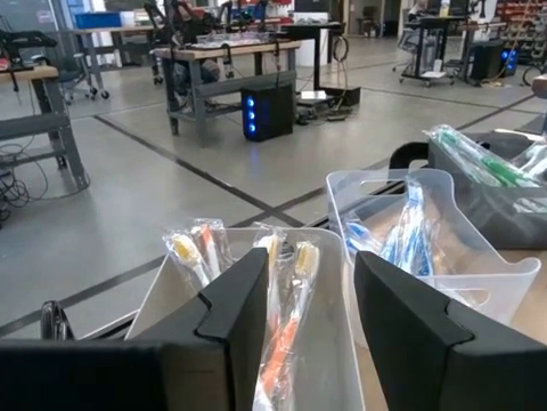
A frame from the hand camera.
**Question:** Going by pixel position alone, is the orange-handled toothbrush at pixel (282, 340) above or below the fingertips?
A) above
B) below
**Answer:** B

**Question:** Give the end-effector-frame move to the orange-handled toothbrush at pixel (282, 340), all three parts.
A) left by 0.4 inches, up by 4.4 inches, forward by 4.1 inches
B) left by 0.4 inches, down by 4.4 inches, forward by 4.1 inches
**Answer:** B

